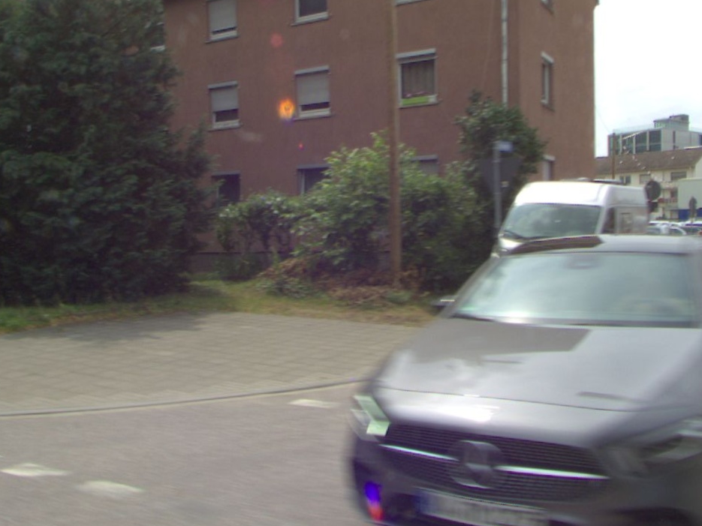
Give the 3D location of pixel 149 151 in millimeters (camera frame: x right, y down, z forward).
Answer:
(-4027, -2152, 14538)

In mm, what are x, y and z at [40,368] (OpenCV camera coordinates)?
(-3675, 1197, 8558)

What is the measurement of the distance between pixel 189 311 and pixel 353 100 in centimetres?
968

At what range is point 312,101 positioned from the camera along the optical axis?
2226 cm

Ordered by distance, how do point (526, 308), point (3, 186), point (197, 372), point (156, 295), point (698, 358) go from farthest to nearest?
point (156, 295)
point (3, 186)
point (197, 372)
point (526, 308)
point (698, 358)

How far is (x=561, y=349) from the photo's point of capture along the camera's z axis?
12.0 feet

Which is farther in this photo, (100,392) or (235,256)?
(235,256)

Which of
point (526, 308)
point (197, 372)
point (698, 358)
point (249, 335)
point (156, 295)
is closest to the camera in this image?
point (698, 358)

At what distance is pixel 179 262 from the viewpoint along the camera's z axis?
55.9ft

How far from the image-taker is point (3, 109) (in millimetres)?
14217

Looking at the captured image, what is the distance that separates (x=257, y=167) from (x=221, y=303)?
9.34m

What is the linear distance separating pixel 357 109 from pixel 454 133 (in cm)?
310

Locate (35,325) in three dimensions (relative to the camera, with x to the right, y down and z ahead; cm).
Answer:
(-497, 94, 1140)

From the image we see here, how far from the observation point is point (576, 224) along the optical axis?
17.9 meters

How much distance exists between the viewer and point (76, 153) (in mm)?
13447

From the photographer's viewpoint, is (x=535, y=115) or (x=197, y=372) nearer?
(x=197, y=372)

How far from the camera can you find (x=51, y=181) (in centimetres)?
1293

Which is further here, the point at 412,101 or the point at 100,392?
the point at 412,101

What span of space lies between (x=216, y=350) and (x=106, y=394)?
2481 millimetres

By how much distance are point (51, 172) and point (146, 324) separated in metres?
3.30

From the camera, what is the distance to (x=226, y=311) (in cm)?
1389

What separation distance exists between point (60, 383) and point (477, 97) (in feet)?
41.1

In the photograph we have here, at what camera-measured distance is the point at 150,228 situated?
14234 mm
